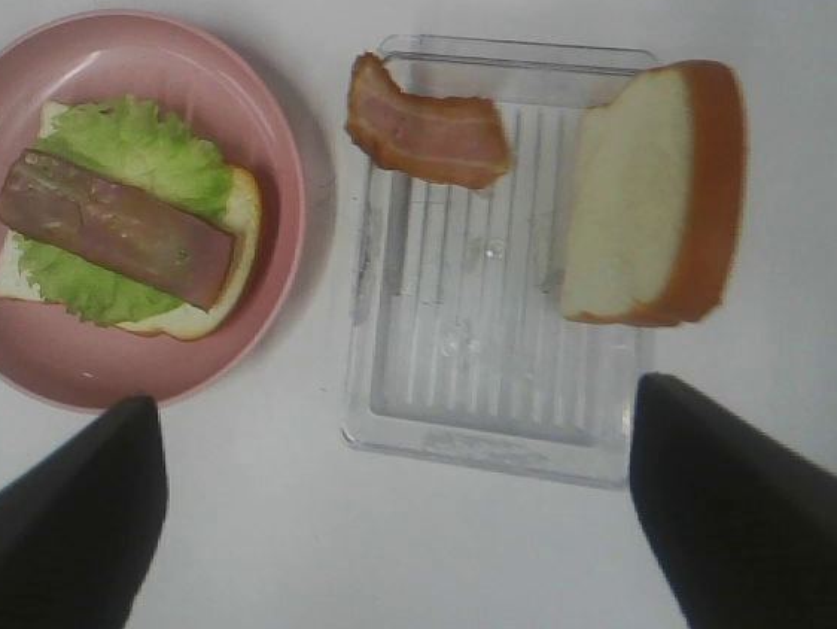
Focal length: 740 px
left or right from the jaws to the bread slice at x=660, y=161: right
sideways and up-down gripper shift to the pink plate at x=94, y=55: 0.153 m to the left, then 0.023 m up
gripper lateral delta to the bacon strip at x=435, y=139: 0.033 m to the right
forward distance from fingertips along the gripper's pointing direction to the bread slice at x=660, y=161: 0.158 m
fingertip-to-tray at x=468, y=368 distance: 0.271 m
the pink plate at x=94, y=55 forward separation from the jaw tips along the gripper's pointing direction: 0.326 m
